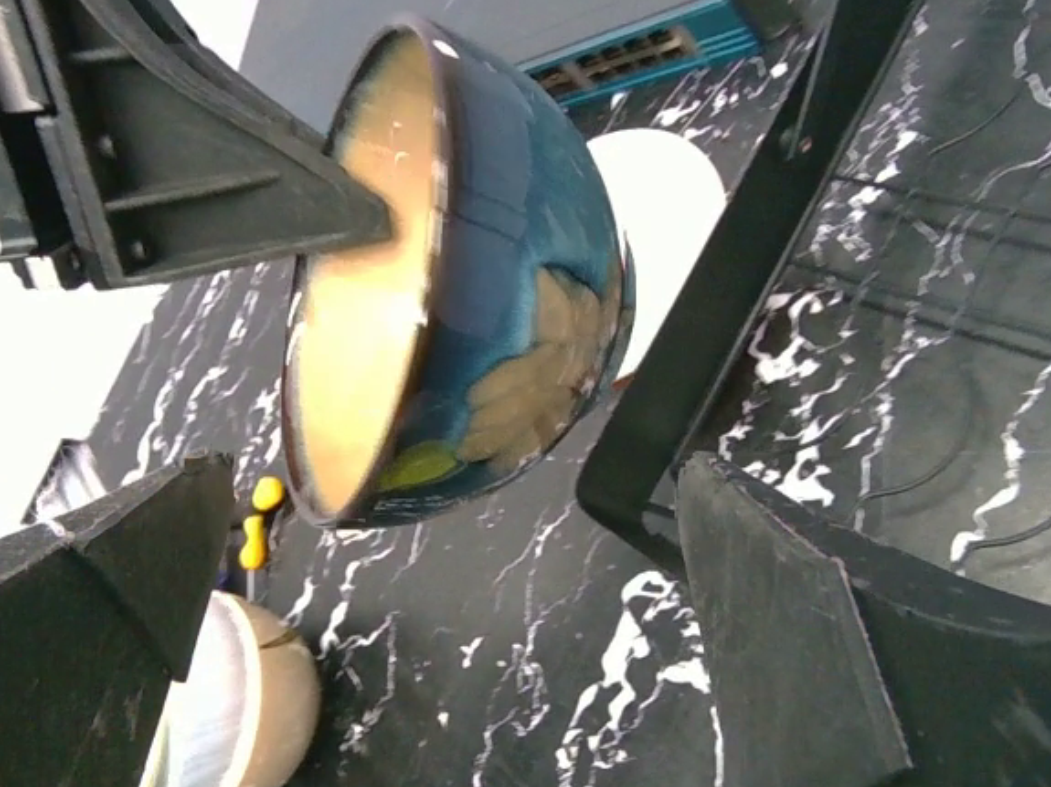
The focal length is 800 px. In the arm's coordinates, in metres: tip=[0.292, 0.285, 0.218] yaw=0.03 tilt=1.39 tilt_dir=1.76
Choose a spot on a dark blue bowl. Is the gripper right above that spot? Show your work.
Dark blue bowl: pixel (459, 324)
Spot straight below the gripper: (825, 604)
Error right in the picture: about 0.015 m (as if seen from straight overhead; perspective puts the point's pixel left of the landing spot)
Error up in the picture: about 0.020 m
Picture right, in the arm's axes = (cos(yaw), sin(yaw)) = (cos(0.03), sin(0.03)) = (1.000, 0.030)
Picture up, in the arm's axes = (-sin(yaw), cos(yaw)) = (-0.030, 1.000)
Move = error right * picture right + error up * picture up = 0.015 * (1.000, 0.030) + 0.020 * (-0.030, 1.000) = (0.014, 0.020) m
New position = tip + move = (0.292, 0.285) + (0.014, 0.020) = (0.306, 0.305) m
Length of the move = sqrt(0.014^2 + 0.020^2) = 0.024 m
Lined up (within 0.02 m)? 0.024 >= 0.02, so no
